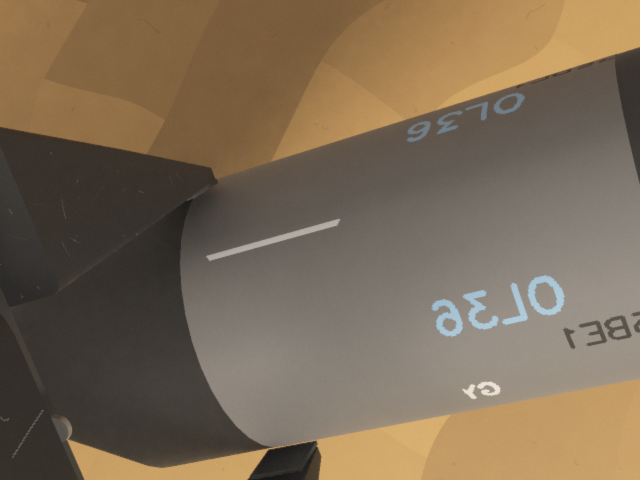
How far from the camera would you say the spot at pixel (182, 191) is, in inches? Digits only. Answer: 9.3
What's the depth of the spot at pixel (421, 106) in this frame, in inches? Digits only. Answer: 14.5
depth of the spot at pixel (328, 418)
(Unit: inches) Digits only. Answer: 9.8
